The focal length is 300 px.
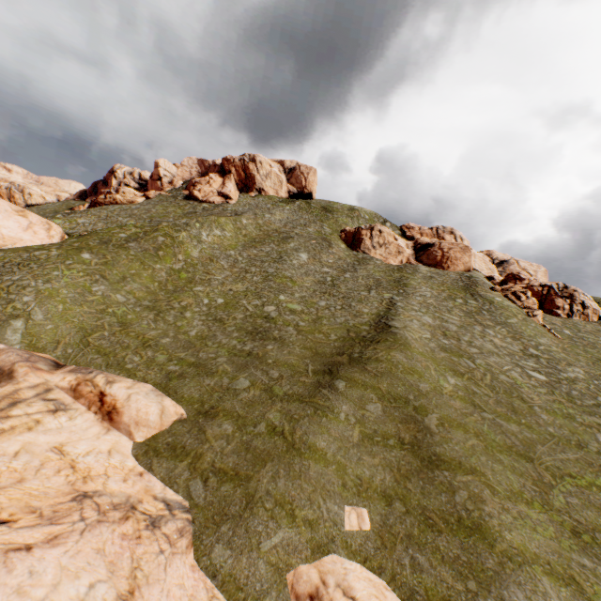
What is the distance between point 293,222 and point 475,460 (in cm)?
5737

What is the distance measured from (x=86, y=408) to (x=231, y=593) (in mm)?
11317

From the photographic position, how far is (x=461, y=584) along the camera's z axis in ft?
33.7

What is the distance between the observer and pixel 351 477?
14.0m

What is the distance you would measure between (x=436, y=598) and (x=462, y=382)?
1484cm

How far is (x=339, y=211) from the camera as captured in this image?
3036 inches

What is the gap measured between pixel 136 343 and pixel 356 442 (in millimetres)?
18497

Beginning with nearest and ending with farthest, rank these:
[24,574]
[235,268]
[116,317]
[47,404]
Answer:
[24,574], [47,404], [116,317], [235,268]

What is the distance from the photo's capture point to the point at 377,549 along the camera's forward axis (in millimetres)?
11281

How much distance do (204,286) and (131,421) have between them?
21.6m

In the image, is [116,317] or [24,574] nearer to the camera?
[24,574]

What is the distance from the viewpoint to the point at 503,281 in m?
48.8

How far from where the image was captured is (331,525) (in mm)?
11828

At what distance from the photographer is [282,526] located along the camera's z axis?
11.5 m

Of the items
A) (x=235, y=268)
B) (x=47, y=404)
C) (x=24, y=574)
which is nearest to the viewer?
(x=24, y=574)

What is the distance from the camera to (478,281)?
4481 cm

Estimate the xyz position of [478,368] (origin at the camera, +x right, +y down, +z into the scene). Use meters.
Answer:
(14.40, 5.51, 24.31)

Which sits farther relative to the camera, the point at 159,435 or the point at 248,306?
the point at 248,306

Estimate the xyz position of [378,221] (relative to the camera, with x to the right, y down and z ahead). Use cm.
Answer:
(2050, -2075, 7856)

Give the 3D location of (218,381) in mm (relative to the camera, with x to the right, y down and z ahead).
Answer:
(-5584, 5520, 20422)

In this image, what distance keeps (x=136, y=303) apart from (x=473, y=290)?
4095 cm

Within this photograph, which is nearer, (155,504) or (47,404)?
(155,504)

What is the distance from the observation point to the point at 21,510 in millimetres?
8508
